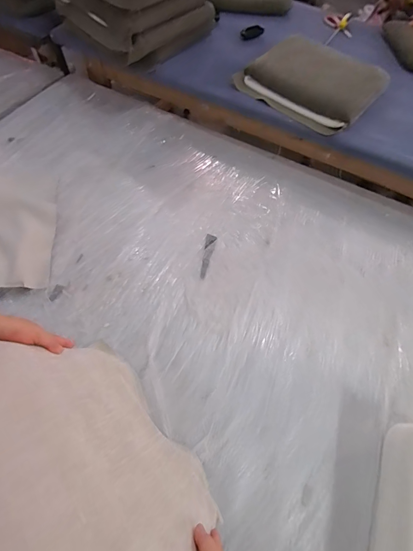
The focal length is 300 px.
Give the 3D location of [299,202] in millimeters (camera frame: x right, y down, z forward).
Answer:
(312, -244, 1019)

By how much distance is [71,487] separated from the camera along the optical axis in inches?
12.98

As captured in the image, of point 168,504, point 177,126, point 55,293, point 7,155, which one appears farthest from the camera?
point 177,126

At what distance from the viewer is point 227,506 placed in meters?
0.60

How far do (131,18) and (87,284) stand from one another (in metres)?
0.85

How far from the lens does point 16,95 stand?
1.18 meters

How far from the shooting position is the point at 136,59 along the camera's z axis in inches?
41.63

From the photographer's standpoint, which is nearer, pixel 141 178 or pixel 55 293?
pixel 55 293

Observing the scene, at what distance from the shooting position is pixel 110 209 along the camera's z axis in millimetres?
960

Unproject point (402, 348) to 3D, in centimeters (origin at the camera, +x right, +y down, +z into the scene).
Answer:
(51.3, 19.3, 80.4)

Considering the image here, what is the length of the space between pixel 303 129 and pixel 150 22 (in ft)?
2.09

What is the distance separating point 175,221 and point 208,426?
0.59 meters

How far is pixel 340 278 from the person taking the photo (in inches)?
35.11

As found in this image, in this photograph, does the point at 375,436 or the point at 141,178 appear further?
the point at 141,178

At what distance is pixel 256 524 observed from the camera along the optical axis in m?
0.60

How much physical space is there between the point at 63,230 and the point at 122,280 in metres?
0.25

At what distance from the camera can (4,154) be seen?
3.340 ft

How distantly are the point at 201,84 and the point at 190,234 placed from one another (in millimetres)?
602

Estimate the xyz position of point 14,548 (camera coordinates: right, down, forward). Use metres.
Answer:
(-0.168, 0.237, 0.254)

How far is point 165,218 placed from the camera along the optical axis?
951 millimetres

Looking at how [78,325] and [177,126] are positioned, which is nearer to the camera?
[78,325]

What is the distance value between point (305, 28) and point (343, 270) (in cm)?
121.9

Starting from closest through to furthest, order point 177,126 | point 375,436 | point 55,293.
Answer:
point 375,436, point 55,293, point 177,126
